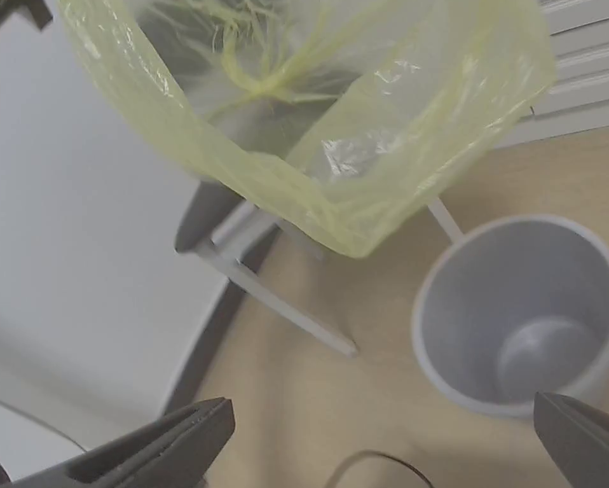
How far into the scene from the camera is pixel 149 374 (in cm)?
101.4

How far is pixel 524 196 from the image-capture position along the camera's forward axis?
61.4cm

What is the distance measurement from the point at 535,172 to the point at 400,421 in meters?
0.61

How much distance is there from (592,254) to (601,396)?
23.9 centimetres

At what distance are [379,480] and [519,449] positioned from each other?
0.25 m

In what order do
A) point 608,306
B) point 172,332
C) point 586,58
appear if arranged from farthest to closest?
point 172,332 → point 586,58 → point 608,306

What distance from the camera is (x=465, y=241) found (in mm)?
371

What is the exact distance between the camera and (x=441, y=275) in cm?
38.1

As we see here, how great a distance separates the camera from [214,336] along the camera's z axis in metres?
1.16

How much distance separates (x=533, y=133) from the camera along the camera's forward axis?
2.156 feet

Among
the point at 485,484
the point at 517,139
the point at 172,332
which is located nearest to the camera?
the point at 485,484

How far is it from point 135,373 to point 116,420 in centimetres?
16.4

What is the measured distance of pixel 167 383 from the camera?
1.04m

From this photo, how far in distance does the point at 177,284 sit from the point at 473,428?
3.217ft

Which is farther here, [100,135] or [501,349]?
[100,135]

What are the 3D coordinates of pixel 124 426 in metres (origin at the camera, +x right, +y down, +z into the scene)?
(-0.592, 0.565, 0.934)

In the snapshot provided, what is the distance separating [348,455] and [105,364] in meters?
0.79

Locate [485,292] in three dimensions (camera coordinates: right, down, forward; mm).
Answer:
(247, 70, 409)

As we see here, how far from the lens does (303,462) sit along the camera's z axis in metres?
0.64

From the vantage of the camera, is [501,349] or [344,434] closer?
[501,349]

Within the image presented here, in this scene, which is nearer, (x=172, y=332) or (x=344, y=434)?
(x=344, y=434)

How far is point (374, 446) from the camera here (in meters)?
0.54

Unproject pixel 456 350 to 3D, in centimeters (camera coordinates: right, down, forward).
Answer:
(19.1, 13.9, 38.3)
